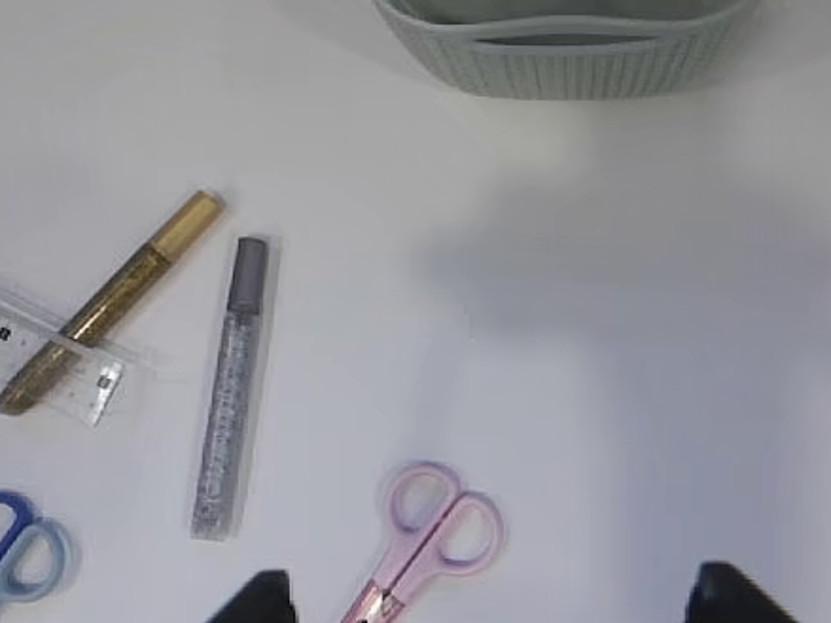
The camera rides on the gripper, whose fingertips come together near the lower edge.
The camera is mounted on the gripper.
How far should you strafe to line up with the pink scissors located at column 407, row 586? A rough figure will do. 1 in left
I need the approach-axis distance from the fingertips to the pink scissors located at column 407, row 586. A rough figure will do. 9 in
